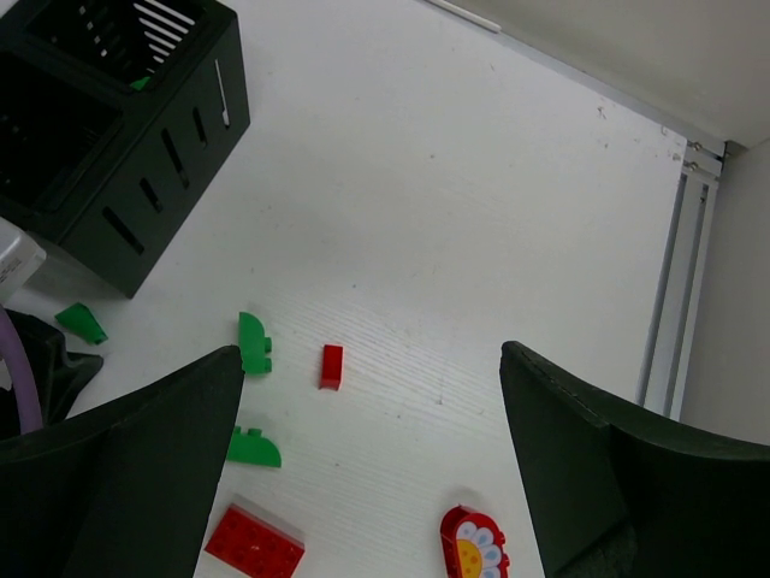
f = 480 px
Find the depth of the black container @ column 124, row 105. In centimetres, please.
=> about 28.0cm
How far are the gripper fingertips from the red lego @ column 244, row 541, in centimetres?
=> about 25.8cm
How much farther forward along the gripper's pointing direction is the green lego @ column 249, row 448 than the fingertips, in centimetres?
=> about 5.1cm
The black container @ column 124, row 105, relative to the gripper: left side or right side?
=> left
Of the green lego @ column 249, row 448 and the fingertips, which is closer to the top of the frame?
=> the fingertips
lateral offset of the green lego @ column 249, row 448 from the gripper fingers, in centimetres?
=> left: 9.2cm
